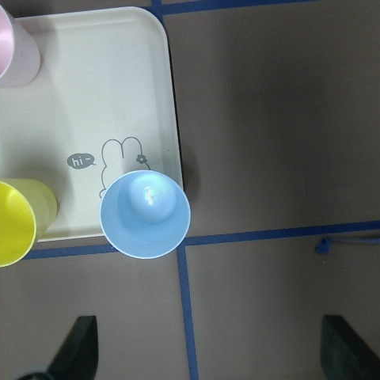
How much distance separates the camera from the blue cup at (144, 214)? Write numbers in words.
thirty-seven centimetres
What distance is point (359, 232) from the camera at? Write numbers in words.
thirty-nine centimetres
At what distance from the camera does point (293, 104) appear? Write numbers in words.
thirty-seven centimetres
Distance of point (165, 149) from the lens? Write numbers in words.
thirty-seven centimetres
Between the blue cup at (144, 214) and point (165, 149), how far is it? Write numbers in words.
seven centimetres
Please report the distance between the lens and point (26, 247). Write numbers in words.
thirty-two centimetres
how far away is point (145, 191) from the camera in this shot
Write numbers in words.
thirty-seven centimetres
